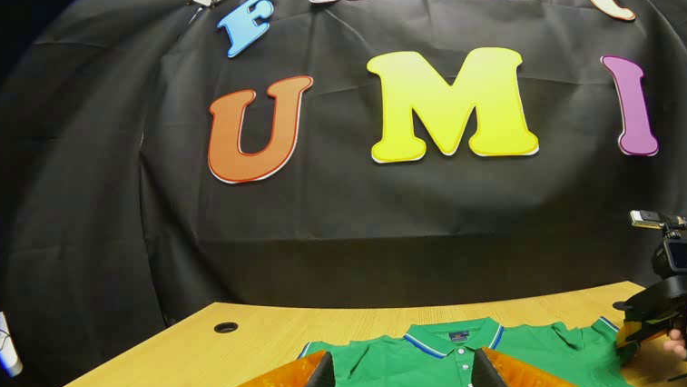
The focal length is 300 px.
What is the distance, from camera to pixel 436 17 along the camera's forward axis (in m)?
0.613

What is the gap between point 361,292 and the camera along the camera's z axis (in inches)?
22.53

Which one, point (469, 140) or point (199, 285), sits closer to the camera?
point (469, 140)

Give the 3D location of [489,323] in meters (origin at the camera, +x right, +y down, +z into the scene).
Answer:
(0.234, 0.241, 0.386)

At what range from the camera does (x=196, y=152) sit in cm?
70.7

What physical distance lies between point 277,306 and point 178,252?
0.337m

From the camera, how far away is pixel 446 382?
0.874ft

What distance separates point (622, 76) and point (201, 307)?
1266 millimetres

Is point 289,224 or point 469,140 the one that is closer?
point 469,140

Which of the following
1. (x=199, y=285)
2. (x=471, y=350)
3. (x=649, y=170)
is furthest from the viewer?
(x=199, y=285)

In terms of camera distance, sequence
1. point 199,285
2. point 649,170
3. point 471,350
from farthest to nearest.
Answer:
1. point 199,285
2. point 649,170
3. point 471,350

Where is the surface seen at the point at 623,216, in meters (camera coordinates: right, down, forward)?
(0.564, 0.025, 0.386)

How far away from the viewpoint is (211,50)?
772mm

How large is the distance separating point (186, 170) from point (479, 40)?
2.665 feet

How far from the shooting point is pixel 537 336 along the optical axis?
1.035 feet

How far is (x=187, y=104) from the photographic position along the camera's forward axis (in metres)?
0.734

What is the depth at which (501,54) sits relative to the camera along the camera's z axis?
0.532 meters

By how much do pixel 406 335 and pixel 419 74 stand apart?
0.600m

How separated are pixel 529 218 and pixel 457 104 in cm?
30.6

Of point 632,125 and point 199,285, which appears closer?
point 632,125

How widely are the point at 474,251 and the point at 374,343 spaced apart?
27.9 centimetres

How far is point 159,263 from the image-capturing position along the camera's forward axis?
2.277 ft

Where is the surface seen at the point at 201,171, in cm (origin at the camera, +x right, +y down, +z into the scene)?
(-37.5, -7.8, 69.5)
